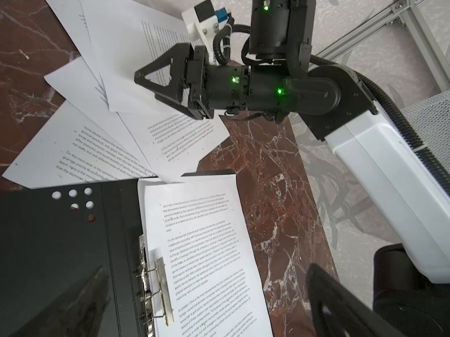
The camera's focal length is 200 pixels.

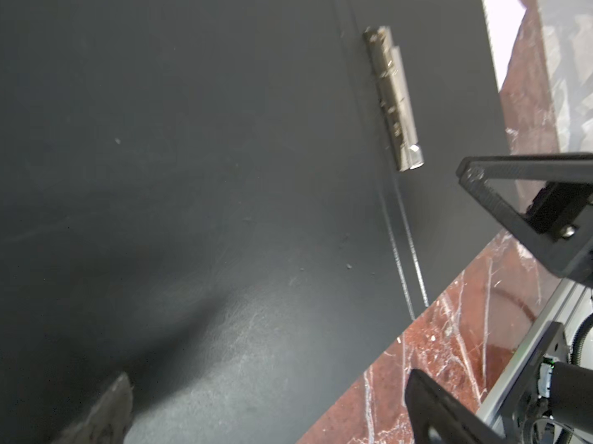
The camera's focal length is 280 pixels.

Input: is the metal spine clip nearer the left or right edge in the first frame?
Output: left
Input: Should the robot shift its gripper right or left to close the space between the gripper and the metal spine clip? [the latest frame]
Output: right
